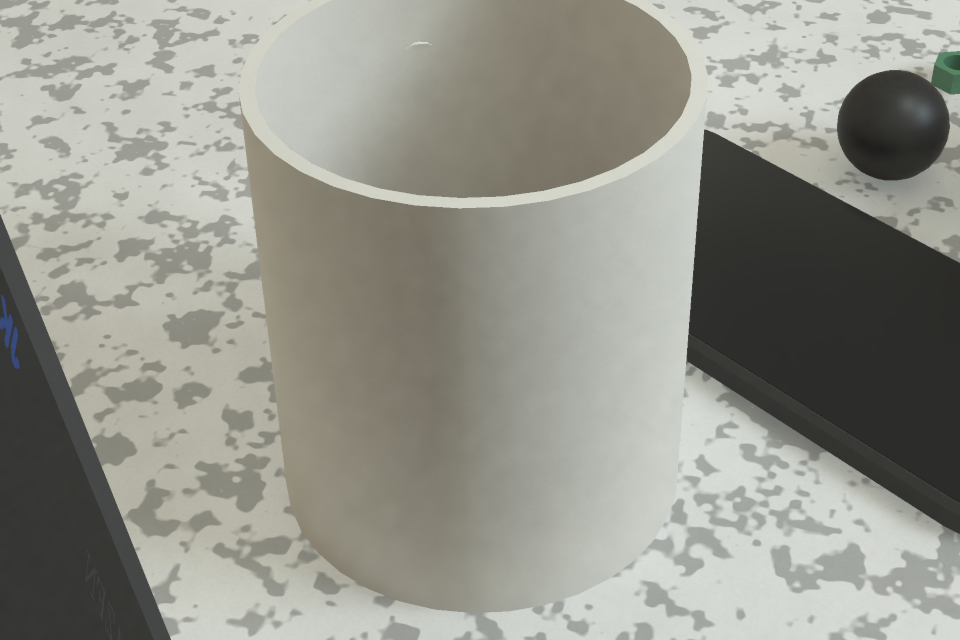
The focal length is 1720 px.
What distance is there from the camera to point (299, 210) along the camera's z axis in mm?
302

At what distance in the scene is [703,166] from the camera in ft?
1.50

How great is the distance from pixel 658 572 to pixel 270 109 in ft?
0.41

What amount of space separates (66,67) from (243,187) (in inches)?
3.51

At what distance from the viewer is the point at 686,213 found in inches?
12.47

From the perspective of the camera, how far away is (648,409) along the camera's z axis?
335 mm

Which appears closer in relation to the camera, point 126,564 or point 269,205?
point 126,564

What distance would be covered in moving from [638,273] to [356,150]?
8.5cm

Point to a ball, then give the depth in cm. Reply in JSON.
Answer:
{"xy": [893, 125], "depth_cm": 44.6}

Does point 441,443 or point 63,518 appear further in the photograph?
point 441,443

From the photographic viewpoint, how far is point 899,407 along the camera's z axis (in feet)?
1.26

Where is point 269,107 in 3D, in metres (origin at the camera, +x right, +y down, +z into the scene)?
(-0.041, -0.041, 0.333)

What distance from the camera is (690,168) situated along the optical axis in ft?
1.02

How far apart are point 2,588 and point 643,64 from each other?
0.19 metres

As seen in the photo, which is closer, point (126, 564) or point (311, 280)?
point (126, 564)

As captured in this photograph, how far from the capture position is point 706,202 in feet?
1.46

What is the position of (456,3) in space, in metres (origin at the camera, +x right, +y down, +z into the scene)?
(-0.005, -0.065, 0.356)

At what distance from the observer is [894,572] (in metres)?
0.36
